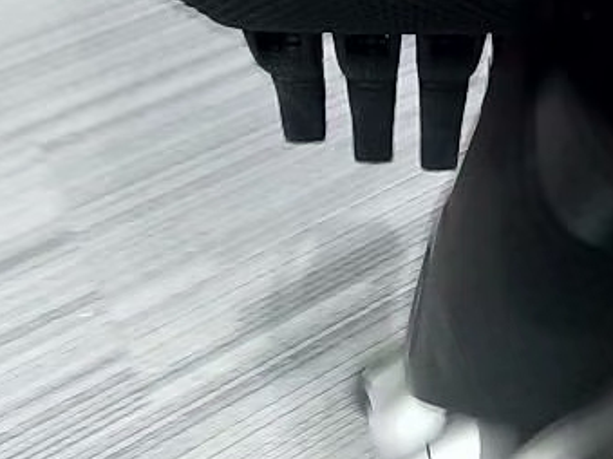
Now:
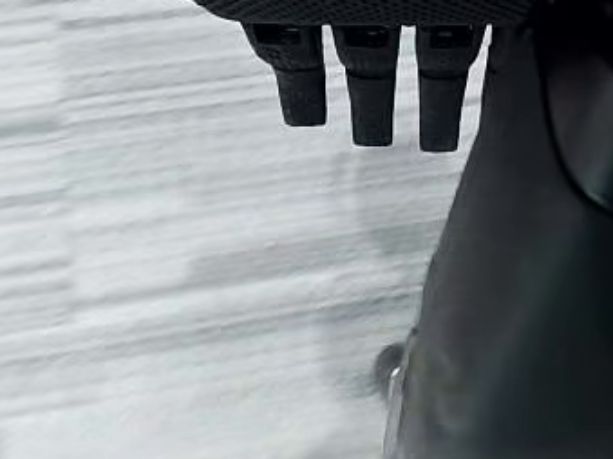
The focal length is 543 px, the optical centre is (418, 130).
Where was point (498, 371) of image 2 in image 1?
on the gripper
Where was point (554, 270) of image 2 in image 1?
on the gripper
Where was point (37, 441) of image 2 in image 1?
out of view
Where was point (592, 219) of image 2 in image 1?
on the gripper
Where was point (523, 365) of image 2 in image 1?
on the gripper
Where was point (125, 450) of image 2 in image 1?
out of view
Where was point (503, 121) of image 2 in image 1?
on the gripper
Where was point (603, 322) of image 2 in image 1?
on the gripper
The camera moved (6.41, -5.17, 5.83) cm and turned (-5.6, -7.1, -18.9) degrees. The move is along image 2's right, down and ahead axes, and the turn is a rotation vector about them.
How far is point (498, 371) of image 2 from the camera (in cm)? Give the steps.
Match in image 1: it moves with the camera, so can't triangulate
Depth ≈ 7.5 cm
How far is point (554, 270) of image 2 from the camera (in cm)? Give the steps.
Match in image 1: it moves with the camera, so can't triangulate
Depth ≈ 6.3 cm
